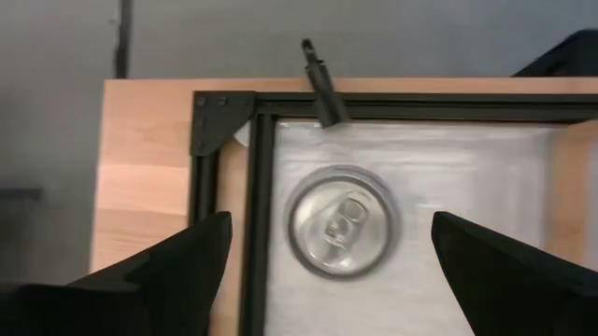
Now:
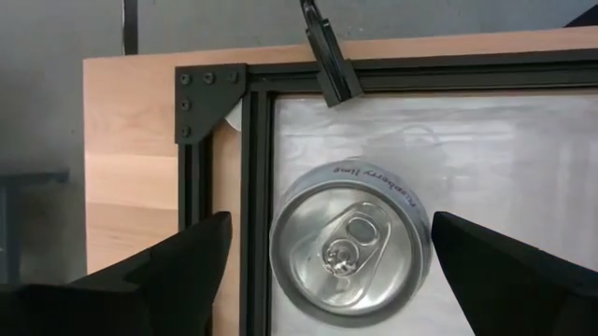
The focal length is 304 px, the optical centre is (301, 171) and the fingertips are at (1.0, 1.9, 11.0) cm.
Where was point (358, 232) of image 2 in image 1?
[351, 212]
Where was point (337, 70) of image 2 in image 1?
[330, 100]
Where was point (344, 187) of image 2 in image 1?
[340, 183]
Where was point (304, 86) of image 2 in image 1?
[302, 111]
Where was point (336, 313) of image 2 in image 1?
[335, 274]
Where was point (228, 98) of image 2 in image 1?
[237, 118]
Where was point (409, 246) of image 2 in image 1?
[386, 225]
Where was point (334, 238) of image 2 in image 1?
[334, 217]
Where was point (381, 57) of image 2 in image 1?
[365, 91]
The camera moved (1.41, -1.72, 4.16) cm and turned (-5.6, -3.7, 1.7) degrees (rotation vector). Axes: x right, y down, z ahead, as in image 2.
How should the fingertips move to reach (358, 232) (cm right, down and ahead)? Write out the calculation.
Same point in image 1: (351, 212)
Lens distortion: small
Without the rotation = (351, 212) rotated by (5.6, 3.7, -1.7) degrees = (372, 181)
Shift in y = 181 - 232 = -51 px
Pixels from centre = 181 - 171 = 10 px
Depth = (focal length · move down - pixels from centre · move ahead) / shift = (304 · (-1.72) - 10 · 4.16) / (-51) = (-522.88 - 41.6) / (-51) = -564.48 / (-51) = 11.1 cm
Right of the camera = (x - centre x) · depth / focal length = (358 - 301) · 11.1 / 304 = 2.1 cm
Down from the camera = (y - centre y) · depth / focal length = (232 - 171) · 11.1 / 304 = 2.2 cm
From the fingertips = (right, down, depth) - fingertips = (2.1, 2.2, 11.1) - (1.0, 1.9, 11.0) = (1.1, 0.3, 0.1) cm
Between the fingers? yes
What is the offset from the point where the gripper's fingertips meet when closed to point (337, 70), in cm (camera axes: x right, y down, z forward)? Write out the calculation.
Same point in image 1: (330, 100)
Lens distortion: small
Without the rotation = (330, 100) rotated by (5.6, 3.7, -1.7) degrees = (348, 66)
Shift in x = 348 - 337 = 11 px
Pixels from centre = 348 - 301 = 47 px
Depth = (focal length · move right - pixels from centre · move ahead) / shift = (304 · 1.41 - 47 · 4.16) / 11 = (428.64 - 195.52) / 11 = 233.12 / 11 = 21.2 cm
Right of the camera = (x - centre x) · depth / focal length = (337 - 301) · 21.2 / 304 = 2.5 cm
Down from the camera = (y - centre y) · depth / focal length = (70 - 171) · 21.2 / 304 = -7.0 cm
From the fingertips = (right, down, depth) - fingertips = (2.5, -7.0, 21.2) - (1.0, 1.9, 11.0) = (1.5, -8.9, 10.2) cm
Between the fingers? no
